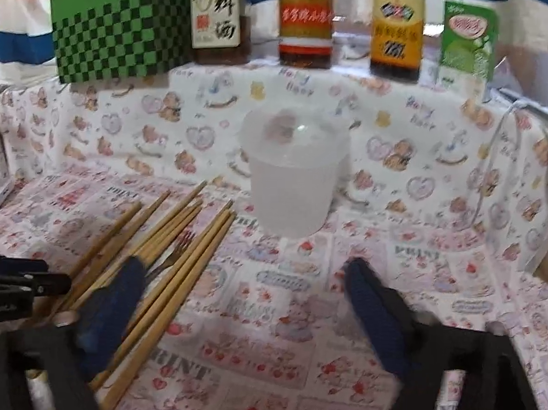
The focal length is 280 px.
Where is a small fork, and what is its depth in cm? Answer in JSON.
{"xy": [184, 240], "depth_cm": 26.0}
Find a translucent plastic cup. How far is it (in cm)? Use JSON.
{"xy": [295, 148], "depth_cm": 20.9}
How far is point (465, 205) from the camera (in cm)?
26.6
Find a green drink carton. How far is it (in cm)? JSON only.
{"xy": [122, 23], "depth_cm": 25.4}
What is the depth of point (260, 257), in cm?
24.4
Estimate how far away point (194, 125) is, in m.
0.32
